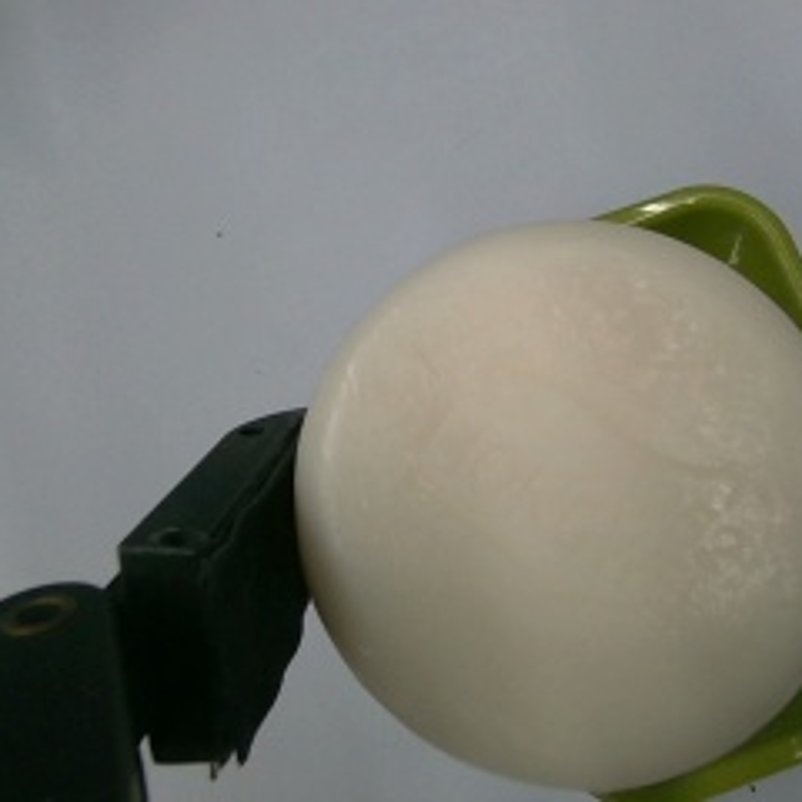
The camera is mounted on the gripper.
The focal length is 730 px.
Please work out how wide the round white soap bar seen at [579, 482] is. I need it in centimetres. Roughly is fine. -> Maybe 6cm.
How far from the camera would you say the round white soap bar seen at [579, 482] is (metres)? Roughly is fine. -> Somewhere near 0.07m.
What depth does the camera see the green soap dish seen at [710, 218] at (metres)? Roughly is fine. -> I'd estimate 0.18m.
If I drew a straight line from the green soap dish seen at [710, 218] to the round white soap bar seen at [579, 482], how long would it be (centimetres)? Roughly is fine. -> They're about 13cm apart.
